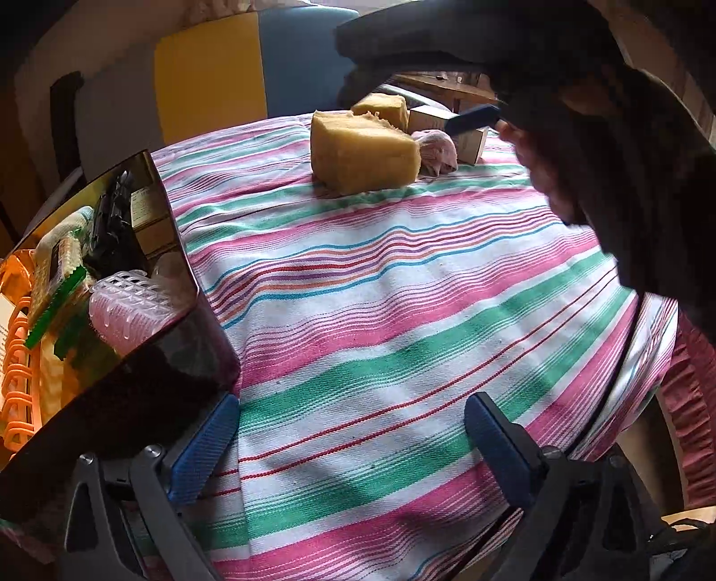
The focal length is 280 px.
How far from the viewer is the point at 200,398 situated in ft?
0.331

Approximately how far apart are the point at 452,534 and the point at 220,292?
0.165m

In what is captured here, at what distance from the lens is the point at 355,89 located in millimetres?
121

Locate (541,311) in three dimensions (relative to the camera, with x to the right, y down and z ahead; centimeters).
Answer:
(11.8, -0.1, 14.3)

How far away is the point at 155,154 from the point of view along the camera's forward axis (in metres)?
0.307

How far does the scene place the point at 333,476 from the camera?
9.2 centimetres

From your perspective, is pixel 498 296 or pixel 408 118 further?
pixel 408 118

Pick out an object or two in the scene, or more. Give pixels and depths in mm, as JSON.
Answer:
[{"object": "striped tablecloth", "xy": [358, 313], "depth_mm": 139}, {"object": "filled storage box", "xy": [170, 353], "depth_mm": 77}]

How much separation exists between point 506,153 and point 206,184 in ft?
1.382

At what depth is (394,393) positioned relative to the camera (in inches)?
4.47

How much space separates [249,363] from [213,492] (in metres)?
0.061

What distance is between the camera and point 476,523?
0.080 meters

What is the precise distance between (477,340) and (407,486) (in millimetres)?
79

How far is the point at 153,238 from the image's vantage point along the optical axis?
14.6cm

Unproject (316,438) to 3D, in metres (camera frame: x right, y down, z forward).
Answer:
(-0.014, 0.050, 0.101)

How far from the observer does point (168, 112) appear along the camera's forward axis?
0.569 metres

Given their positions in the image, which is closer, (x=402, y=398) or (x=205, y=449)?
(x=205, y=449)
